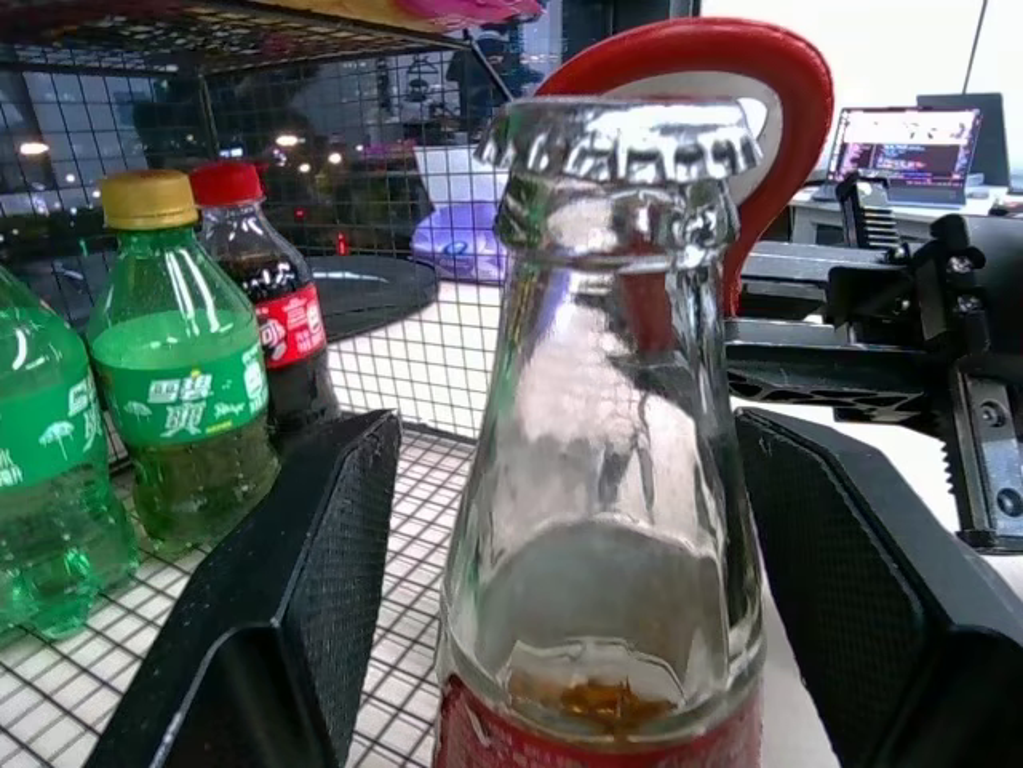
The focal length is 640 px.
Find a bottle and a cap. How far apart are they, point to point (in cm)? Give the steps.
Bottle: pixel (171, 335), depth ≈ 23.3 cm
Cap: pixel (139, 199), depth ≈ 22.4 cm
Difference across the image ≈ 4.8 cm
Depth difference = 23.3 − 22.4 = 0.9 cm
Straight-line distance = √(difference across the image² + depth difference²) = √(4.8² + 0.9²) = 4.9 cm
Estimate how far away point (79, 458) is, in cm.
22.2
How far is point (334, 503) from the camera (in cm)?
7.4
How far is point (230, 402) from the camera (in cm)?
25.1
